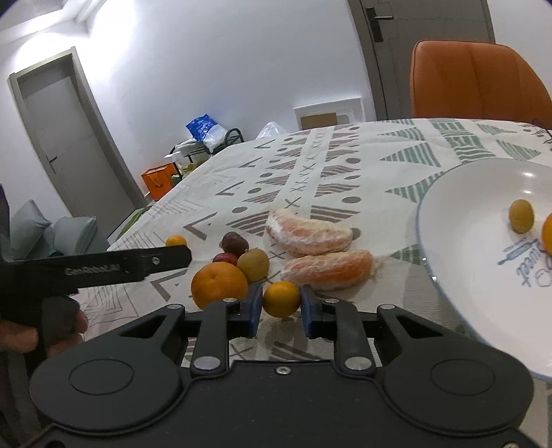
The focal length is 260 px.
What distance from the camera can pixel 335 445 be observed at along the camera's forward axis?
0.106 ft

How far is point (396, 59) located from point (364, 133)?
4.192 feet

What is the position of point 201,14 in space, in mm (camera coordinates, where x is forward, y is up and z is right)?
(1285, 1516, -583)

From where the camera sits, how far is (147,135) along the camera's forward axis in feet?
7.06

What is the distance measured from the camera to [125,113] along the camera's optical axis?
2045mm

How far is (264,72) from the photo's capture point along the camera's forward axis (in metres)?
1.50

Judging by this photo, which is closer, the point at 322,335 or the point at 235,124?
the point at 322,335

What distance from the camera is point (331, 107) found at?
150.9 centimetres

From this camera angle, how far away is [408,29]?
102.4 cm

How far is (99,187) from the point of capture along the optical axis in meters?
2.11

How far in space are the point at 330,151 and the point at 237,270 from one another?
24.7 centimetres

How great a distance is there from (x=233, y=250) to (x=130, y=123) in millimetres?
2641

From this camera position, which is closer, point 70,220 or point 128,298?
point 128,298

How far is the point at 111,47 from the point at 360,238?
9.143 feet

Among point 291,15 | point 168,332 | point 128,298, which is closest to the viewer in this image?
point 168,332

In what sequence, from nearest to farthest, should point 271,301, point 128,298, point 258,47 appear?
point 271,301
point 128,298
point 258,47

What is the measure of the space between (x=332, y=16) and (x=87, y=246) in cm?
197.0

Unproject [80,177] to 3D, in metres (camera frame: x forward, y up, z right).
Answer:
(1.900, 0.487, -1.974)

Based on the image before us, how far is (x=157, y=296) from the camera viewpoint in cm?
22.7

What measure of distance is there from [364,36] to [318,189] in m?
1.46

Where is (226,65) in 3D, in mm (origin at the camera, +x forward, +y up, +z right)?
(1535, 1150, -404)

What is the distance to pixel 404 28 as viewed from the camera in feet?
3.37

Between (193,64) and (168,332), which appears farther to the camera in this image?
(193,64)
